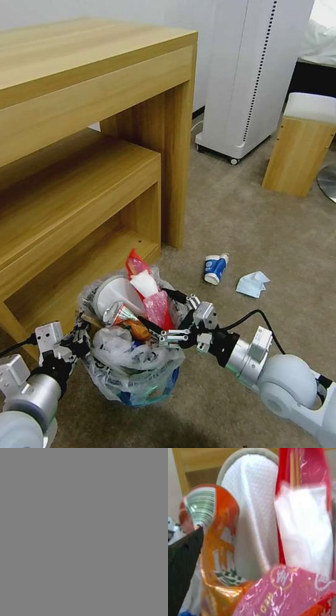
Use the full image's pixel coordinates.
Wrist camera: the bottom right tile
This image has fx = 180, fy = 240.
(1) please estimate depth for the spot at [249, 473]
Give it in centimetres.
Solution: Somewhere near 16.3 centimetres.
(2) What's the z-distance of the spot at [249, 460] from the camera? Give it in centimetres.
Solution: Around 16.3 centimetres.
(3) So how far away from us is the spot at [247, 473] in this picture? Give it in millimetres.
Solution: Roughly 162 millimetres from the viewpoint.
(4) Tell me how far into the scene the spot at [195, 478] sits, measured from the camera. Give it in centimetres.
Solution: Roughly 35.3 centimetres.
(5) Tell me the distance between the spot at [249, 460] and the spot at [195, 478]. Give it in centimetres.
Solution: The distance is about 22.0 centimetres.
